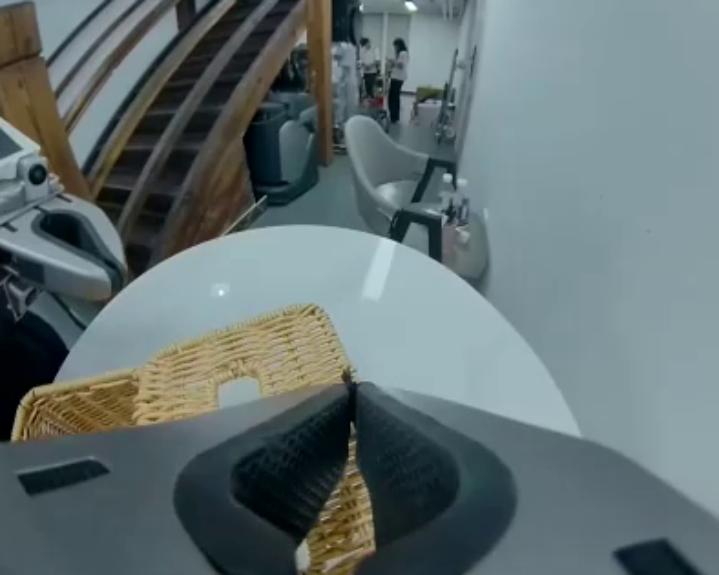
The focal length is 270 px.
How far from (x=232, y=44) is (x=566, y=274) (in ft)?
5.41

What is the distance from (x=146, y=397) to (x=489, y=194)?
3.977ft

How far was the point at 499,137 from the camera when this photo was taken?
39.24 inches

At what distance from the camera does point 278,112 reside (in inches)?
61.47

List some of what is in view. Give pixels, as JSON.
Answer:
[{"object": "lid", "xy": [192, 373]}]

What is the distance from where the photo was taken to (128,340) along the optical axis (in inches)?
10.84

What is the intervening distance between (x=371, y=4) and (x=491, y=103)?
3008 mm

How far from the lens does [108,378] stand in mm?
151

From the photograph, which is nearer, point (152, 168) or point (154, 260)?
point (152, 168)

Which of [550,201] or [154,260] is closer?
[550,201]

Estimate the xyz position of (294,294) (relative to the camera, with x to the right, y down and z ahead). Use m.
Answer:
(-0.081, 0.010, 0.344)

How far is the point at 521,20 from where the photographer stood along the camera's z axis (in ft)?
2.32

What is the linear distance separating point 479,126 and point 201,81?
5.290ft

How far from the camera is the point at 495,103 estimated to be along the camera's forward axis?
112.0 cm

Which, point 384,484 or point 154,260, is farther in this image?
point 154,260

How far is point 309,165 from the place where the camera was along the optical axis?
6.772ft

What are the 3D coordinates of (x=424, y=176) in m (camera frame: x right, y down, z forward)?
(0.280, -0.469, 1.099)

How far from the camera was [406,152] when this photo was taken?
1.02 m
